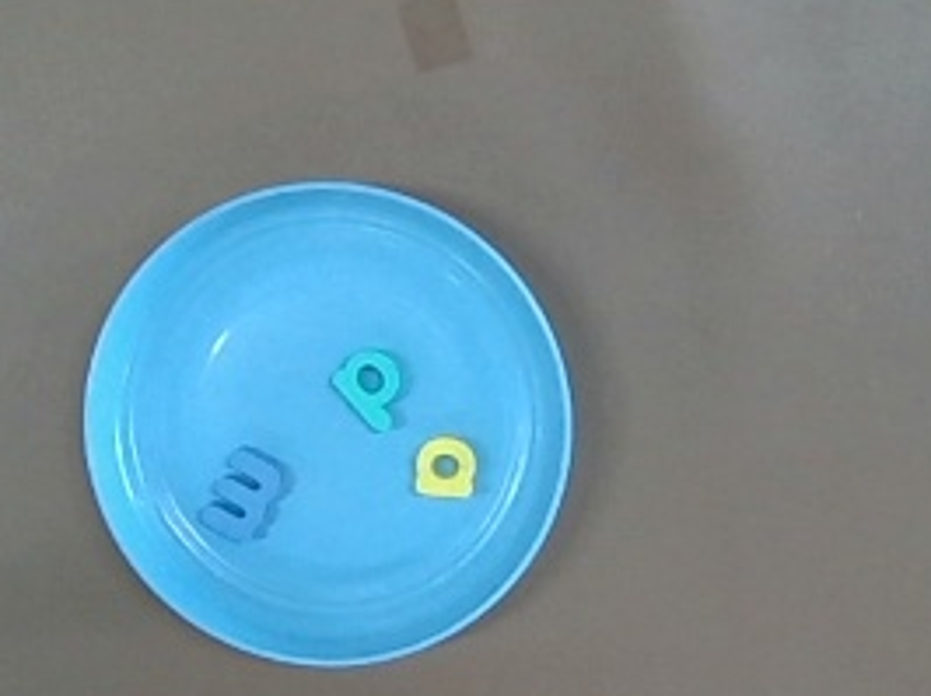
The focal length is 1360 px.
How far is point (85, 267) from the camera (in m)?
0.567
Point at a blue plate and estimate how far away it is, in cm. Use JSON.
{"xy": [323, 382], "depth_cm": 56.7}
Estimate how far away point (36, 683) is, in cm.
58.9
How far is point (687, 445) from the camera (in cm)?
57.3
